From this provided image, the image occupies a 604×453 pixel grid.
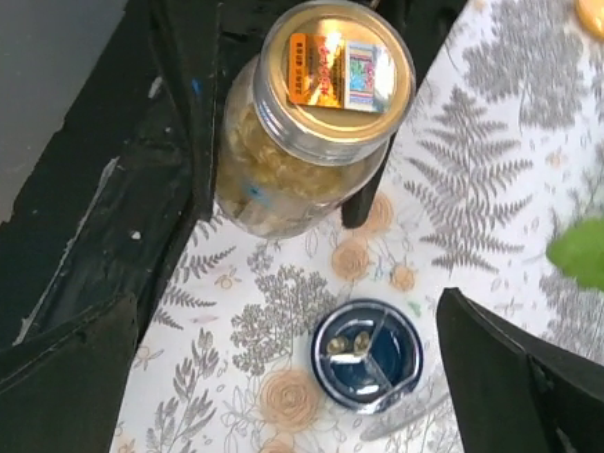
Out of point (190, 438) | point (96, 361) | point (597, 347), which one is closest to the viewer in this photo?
point (96, 361)

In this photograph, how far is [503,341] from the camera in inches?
4.20

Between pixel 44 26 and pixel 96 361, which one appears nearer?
pixel 96 361

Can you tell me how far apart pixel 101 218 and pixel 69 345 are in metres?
0.31

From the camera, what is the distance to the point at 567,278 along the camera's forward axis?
398 millimetres

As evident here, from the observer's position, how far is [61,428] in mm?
100

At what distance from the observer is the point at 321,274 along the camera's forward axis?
389 mm

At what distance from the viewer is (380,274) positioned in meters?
0.39

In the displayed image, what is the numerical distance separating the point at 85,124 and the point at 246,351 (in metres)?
0.22

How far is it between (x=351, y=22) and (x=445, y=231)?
0.29 metres

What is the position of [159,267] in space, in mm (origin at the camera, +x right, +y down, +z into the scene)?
(-102, 29, 388)

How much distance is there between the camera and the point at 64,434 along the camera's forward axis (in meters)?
0.10

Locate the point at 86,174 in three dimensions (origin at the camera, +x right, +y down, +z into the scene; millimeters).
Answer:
(-162, -39, 406)

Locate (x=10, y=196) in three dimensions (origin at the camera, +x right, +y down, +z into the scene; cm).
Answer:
(-21.6, -2.2, 39.7)

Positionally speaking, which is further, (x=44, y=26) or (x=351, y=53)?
(x=44, y=26)

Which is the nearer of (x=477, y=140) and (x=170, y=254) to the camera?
(x=170, y=254)

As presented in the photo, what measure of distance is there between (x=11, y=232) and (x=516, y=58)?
0.43 metres

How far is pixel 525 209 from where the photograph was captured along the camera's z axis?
1.364 ft

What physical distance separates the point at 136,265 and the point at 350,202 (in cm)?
23.3

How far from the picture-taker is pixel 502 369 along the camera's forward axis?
4.15 inches

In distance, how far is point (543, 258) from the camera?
40.2 centimetres

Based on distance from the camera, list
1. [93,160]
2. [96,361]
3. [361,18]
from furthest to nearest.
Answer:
[93,160] → [361,18] → [96,361]

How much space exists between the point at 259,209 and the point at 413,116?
0.971 ft
